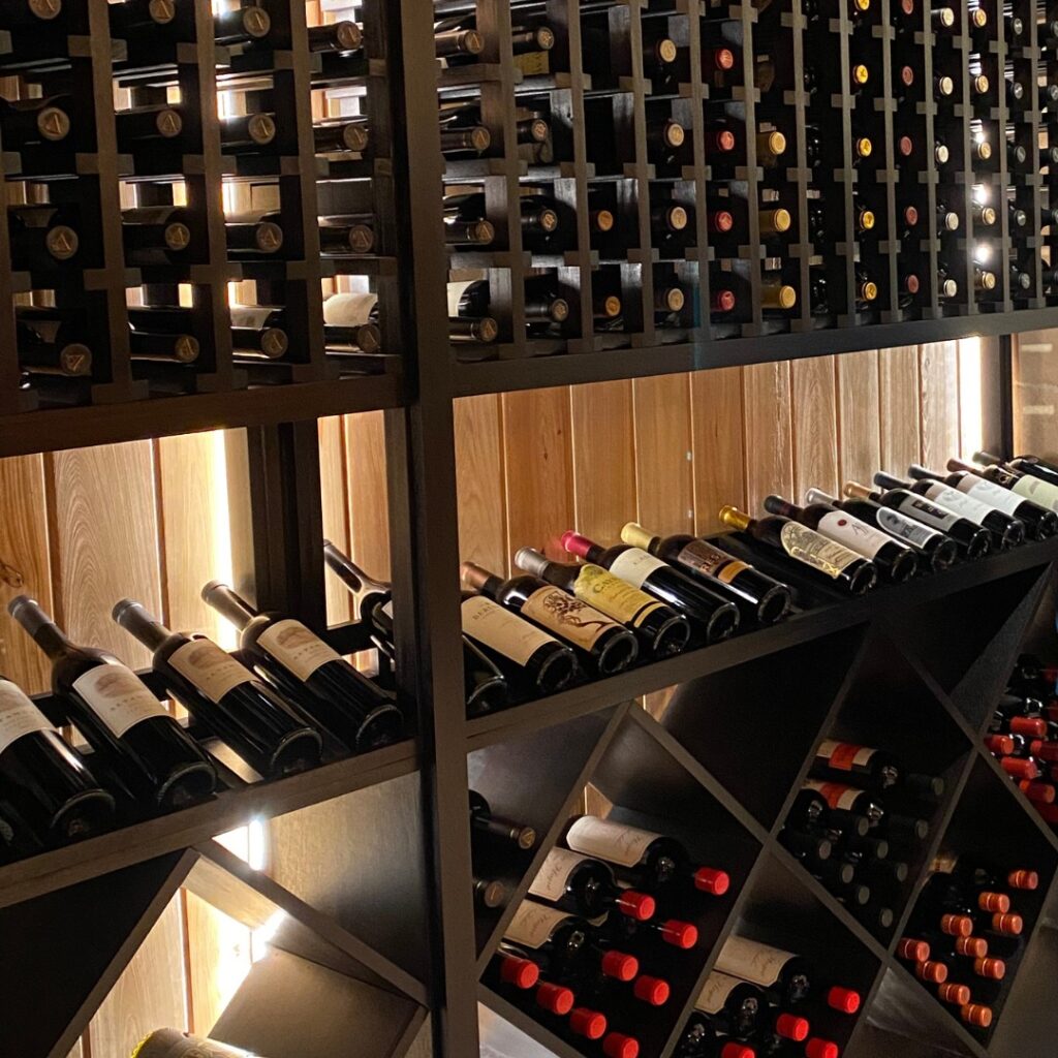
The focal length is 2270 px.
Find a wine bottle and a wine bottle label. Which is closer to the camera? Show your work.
Wine bottle: at (120, 716), depth ≈ 217.4 cm
Wine bottle label: at (501, 629), depth ≈ 248.8 cm
Comparison: 217.4 < 248.8
Answer: wine bottle
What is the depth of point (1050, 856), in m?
3.338
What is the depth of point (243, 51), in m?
2.212
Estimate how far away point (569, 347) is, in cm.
246.3
